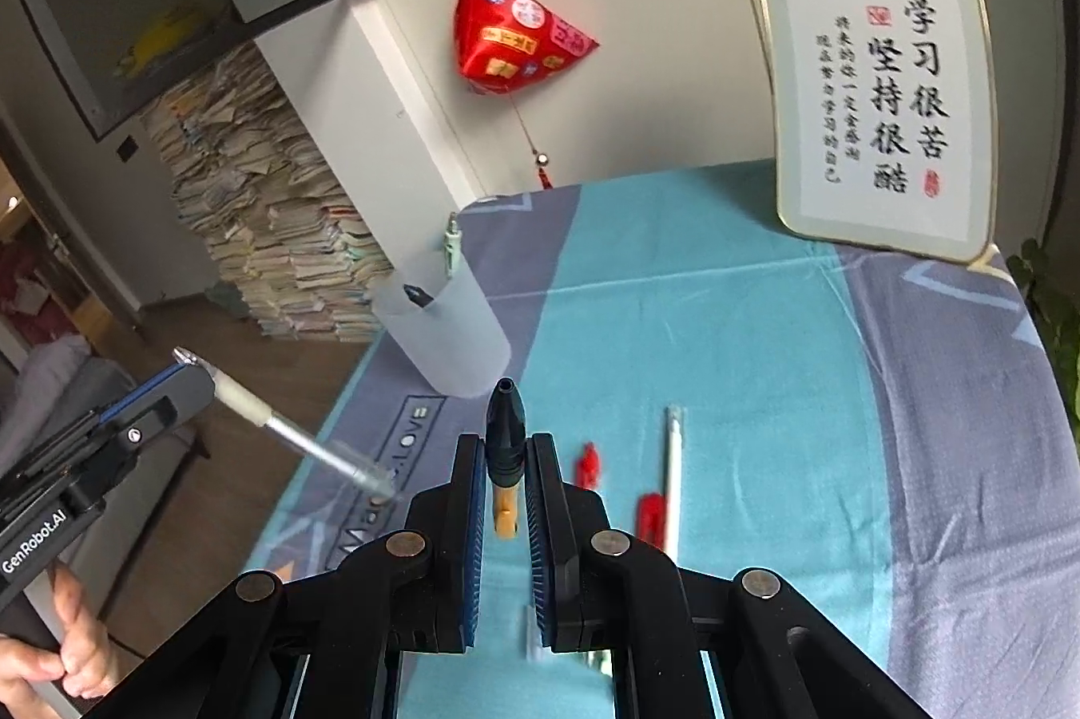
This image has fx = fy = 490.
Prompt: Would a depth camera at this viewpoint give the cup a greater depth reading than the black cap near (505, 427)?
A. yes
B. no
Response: A. yes

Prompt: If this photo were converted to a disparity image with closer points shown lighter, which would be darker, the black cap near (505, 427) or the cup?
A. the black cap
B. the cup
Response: B. the cup

